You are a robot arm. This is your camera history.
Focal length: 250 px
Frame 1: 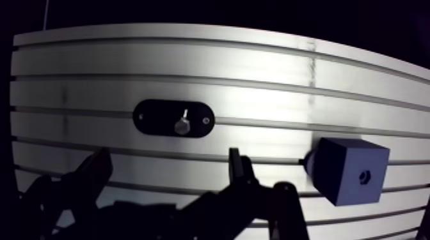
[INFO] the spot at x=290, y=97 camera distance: 31.1 centimeters.
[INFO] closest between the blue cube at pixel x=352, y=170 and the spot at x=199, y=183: The blue cube at pixel x=352, y=170.
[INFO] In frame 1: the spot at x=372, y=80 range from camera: 31.1 centimeters.
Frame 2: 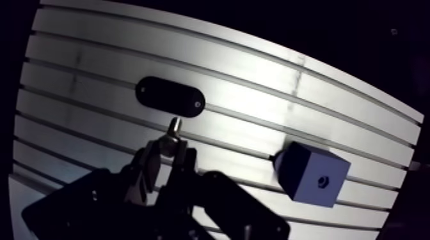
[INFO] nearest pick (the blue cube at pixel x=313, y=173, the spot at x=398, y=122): The blue cube at pixel x=313, y=173.
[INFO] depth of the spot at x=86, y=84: 34.7 centimeters.
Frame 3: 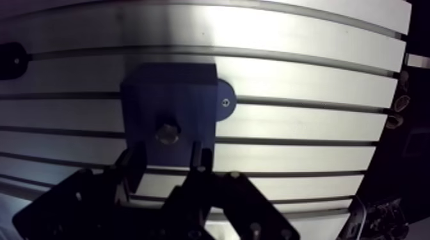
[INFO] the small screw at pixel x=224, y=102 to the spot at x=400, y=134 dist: 182.4 centimeters.
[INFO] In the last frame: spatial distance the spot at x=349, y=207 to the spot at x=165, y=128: 33.6 centimeters.
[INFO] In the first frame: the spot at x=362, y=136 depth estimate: 32.3 centimeters.
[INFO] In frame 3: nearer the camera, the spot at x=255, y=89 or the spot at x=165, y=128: The spot at x=165, y=128.
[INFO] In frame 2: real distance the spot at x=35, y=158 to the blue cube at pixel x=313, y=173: 46.6 centimeters.
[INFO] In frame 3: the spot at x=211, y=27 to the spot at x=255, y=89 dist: 7.8 centimeters.
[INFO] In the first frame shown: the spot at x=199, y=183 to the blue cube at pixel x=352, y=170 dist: 19.8 centimeters.
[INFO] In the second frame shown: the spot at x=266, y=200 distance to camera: 39.4 centimeters.
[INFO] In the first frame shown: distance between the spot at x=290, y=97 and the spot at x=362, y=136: 13.6 centimeters.
